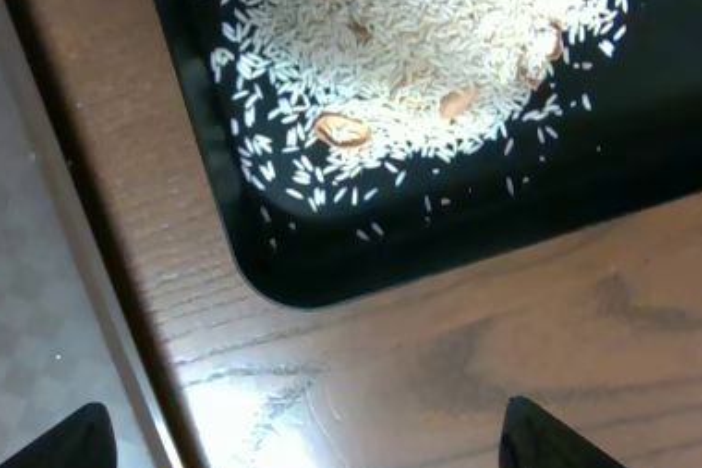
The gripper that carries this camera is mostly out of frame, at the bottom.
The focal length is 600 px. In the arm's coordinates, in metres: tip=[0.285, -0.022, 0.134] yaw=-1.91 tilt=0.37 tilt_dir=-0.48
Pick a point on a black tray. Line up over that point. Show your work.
Black tray: pixel (320, 282)
Where the gripper would land: (278, 298)
Gap right in the image ~ 0.015 m
Gap up in the image ~ 0.008 m
Image right, in the arm's axes = (cos(yaw), sin(yaw)) = (cos(-1.91), sin(-1.91)) = (-0.333, -0.943)
Image up, in the arm's axes = (-sin(yaw), cos(yaw)) = (0.943, -0.333)
Move = gap right * image right + gap up * image up = 0.015 * (-0.333, -0.943) + 0.008 * (0.943, -0.333) = (0.003, -0.017) m
Target = tip + move = (0.285, -0.022) + (0.003, -0.017) = (0.288, -0.039) m
Distance to move = sqrt(0.003**2 + (-0.017)**2) = 0.017 m
Lined up to begin with (within 0.02 m)? 0.017 < 0.02, so yes
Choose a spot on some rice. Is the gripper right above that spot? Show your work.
Rice: pixel (431, 34)
Where the gripper would land: (278, 298)
Gap right in the image ~ 0.056 m
Gap up in the image ~ 0.100 m
Image right, in the arm's axes = (cos(yaw), sin(yaw)) = (cos(-1.91), sin(-1.91)) = (-0.333, -0.943)
Image up, in the arm's axes = (-sin(yaw), cos(yaw)) = (0.943, -0.333)
Move = gap right * image right + gap up * image up = 0.056 * (-0.333, -0.943) + 0.100 * (0.943, -0.333) = (0.076, -0.086) m
Target = tip + move = (0.285, -0.022) + (0.076, -0.086) = (0.361, -0.108) m
Distance to move = sqrt(0.076**2 + (-0.086)**2) = 0.115 m
Lined up (within 0.02 m)? 0.115 >= 0.02, so no
